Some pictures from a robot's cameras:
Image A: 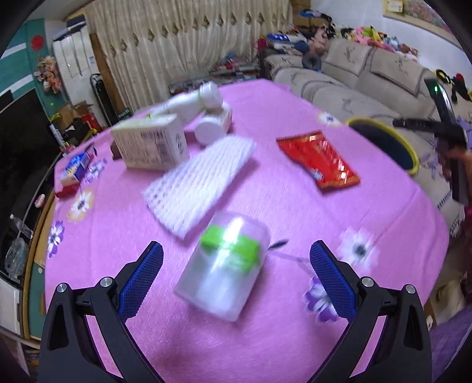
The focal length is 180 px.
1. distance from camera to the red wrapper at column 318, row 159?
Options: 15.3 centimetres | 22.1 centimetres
22.1 centimetres
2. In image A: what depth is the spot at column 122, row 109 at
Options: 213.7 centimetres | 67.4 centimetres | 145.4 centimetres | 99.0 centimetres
213.7 centimetres
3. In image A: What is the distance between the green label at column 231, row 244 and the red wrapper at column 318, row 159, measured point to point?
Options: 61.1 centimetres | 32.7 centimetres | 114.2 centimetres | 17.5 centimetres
17.5 centimetres
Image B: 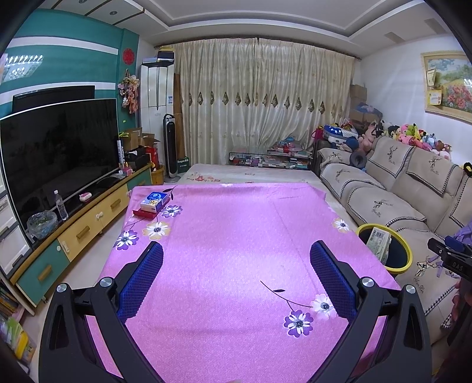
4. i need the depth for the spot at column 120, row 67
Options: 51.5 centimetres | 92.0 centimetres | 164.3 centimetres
164.3 centimetres
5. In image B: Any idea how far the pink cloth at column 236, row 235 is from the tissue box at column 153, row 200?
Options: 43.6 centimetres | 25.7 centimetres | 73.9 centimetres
25.7 centimetres
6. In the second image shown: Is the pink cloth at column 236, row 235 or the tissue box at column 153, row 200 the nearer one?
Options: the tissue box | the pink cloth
the pink cloth
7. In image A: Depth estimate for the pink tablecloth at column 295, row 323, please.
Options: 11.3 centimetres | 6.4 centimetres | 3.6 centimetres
11.3 centimetres
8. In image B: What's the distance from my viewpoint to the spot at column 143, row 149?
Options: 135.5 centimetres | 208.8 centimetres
208.8 centimetres
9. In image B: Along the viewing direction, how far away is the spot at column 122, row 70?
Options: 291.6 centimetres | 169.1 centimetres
169.1 centimetres
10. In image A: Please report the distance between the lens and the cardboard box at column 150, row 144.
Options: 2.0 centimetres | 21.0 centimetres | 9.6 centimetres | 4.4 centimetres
21.0 centimetres
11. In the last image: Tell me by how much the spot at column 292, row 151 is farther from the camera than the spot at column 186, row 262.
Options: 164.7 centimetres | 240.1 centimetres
240.1 centimetres
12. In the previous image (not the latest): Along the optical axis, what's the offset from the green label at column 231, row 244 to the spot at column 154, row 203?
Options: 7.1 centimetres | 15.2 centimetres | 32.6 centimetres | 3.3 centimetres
7.1 centimetres
